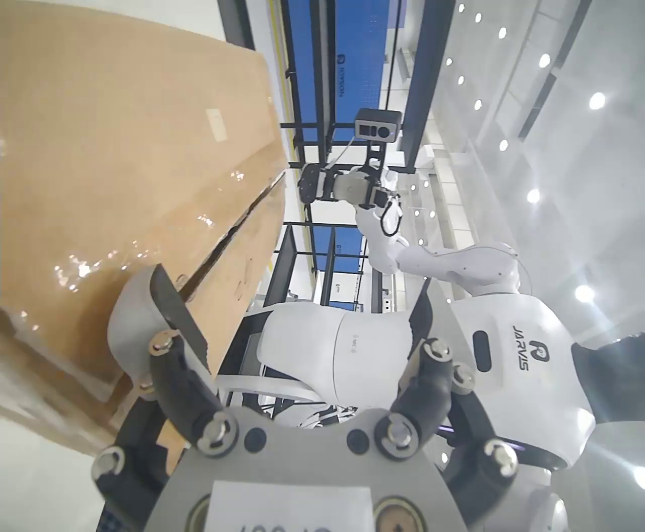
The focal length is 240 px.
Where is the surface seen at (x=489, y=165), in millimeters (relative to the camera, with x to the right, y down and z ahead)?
(3990, -2309, 5106)

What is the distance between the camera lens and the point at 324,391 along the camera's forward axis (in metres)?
0.52

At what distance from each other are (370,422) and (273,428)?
0.03 m

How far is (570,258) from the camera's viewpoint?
3.65 meters

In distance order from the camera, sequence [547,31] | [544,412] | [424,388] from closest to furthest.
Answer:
[424,388], [544,412], [547,31]

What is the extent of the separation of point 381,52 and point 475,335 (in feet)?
9.28

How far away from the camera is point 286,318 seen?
599 millimetres

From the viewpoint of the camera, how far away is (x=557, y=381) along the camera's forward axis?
1.091 ft

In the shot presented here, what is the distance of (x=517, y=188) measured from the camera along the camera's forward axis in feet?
15.16

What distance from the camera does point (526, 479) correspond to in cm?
32.1

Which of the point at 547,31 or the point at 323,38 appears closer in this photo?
the point at 323,38

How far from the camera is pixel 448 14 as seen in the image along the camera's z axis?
568 mm

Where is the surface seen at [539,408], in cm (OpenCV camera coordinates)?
(33.6, 20.0, 32.2)

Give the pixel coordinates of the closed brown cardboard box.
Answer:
[126, 151]

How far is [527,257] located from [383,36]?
14.396ft

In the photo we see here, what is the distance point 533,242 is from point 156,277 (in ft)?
19.48

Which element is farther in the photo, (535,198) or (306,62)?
(535,198)

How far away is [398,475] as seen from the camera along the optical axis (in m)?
0.05
